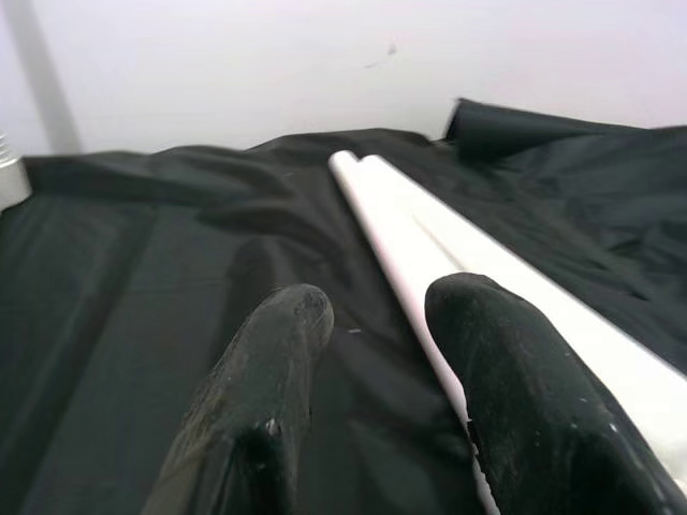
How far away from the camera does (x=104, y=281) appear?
227 mm

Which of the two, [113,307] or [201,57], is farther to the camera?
[201,57]

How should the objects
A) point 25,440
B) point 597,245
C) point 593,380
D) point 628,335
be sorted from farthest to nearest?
point 597,245
point 628,335
point 25,440
point 593,380

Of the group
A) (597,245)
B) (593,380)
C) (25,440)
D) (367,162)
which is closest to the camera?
(593,380)

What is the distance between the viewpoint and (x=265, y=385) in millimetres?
61

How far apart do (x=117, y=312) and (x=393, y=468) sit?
14.6 centimetres

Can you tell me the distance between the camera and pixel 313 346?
3.23 inches

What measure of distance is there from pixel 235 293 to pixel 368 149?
25.8cm

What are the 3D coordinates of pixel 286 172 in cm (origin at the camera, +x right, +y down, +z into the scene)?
(-4.9, -6.8, 38.2)

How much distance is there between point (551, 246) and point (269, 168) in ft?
0.773

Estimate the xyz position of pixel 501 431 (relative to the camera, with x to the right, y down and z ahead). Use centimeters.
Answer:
(2.5, 2.8, 6.7)

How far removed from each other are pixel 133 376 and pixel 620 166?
1.226 ft

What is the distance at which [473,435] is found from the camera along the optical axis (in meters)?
0.079

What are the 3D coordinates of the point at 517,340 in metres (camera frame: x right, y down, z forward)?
(0.027, 0.014, 0.066)

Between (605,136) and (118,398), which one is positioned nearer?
(118,398)

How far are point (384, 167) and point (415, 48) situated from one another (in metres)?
0.218

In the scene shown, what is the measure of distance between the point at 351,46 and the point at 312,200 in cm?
23.7

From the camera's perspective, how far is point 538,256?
252mm

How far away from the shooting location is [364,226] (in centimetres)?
27.8

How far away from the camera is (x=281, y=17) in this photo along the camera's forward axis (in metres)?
0.447

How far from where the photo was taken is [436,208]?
263mm

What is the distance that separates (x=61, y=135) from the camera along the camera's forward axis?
1.493 ft
